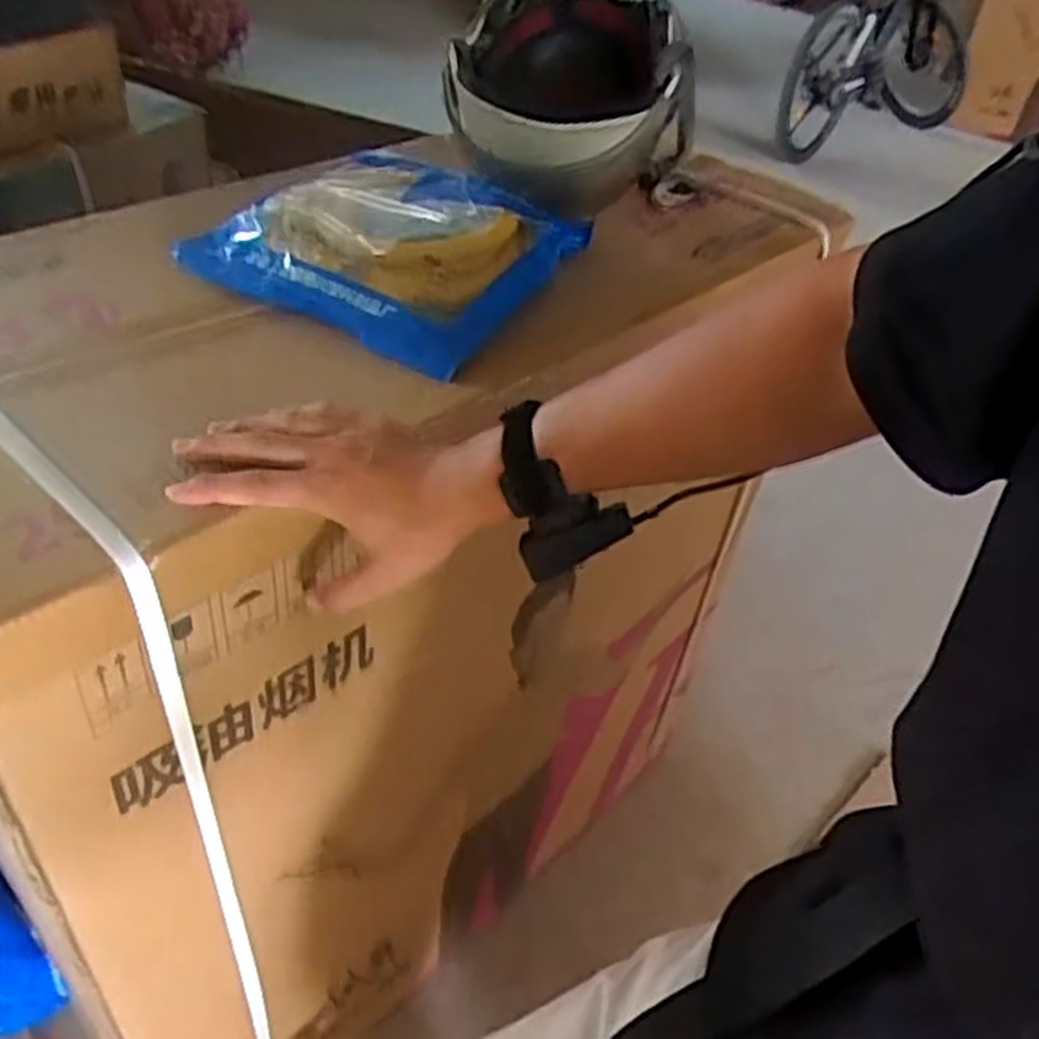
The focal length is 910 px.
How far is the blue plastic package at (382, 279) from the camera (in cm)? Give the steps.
Opposite edges: (175, 258), (591, 222)
Real span: about 36.3 cm
Span in pixels = sqrt((591 - 175)^2 + (258 - 222)^2) = 418 px
Depth = focal length * real span / span in pixels = 910 * 36.3 / 418 = 79.0 cm
